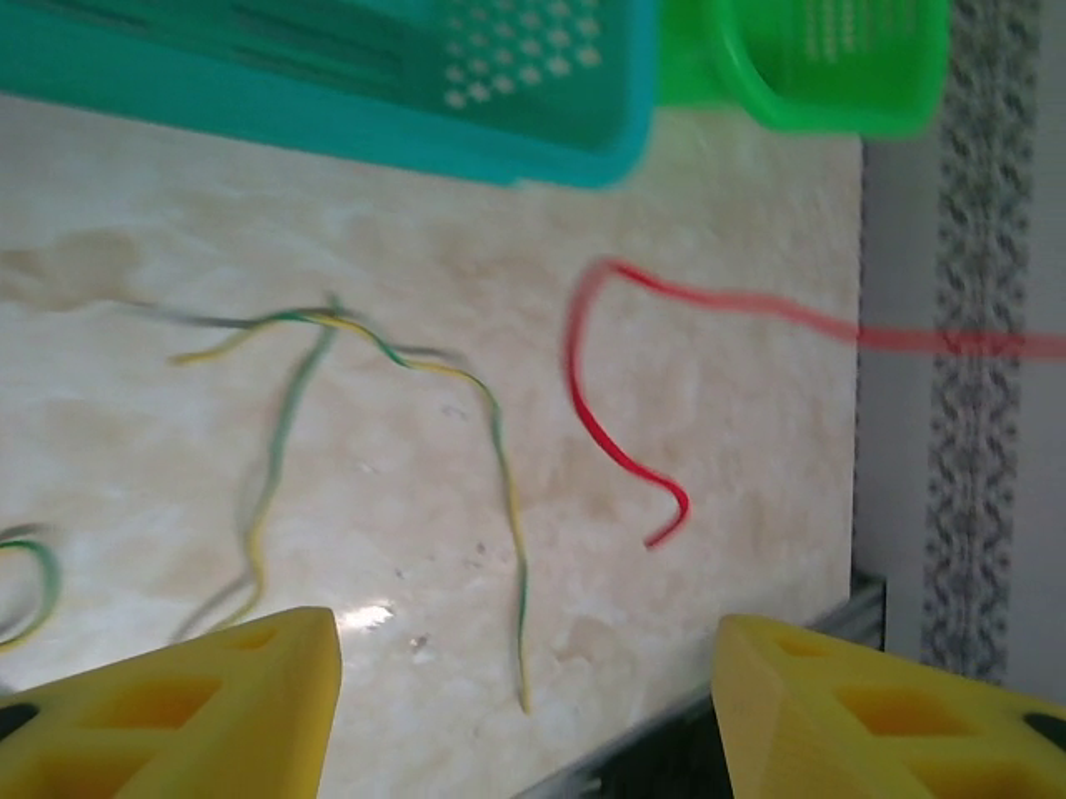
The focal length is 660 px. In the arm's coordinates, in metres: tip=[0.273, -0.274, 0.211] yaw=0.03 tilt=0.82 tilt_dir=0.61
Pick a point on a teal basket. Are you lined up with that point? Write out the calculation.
Teal basket: pixel (475, 90)
Where the gripper would land if it went straight down: (171, 478)
Offset right in the image ≈ 0.110 m
Offset up in the image ≈ 0.159 m
Image right, in the arm's axes = (cos(yaw), sin(yaw)) = (cos(0.03), sin(0.03)) = (1.000, 0.030)
Image up, in the arm's axes = (-sin(yaw), cos(yaw)) = (-0.030, 1.000)
Move = offset right × image right + offset up × image up = 0.110 × (1.000, 0.030) + 0.159 × (-0.030, 1.000) = (0.105, 0.162) m
New position = tip + move = (0.273, -0.274) + (0.105, 0.162) = (0.378, -0.112) m
Length of the move = √(0.105² + 0.162²) = 0.193 m
Lined up (within 0.02 m)? 0.193 ≥ 0.02, so no
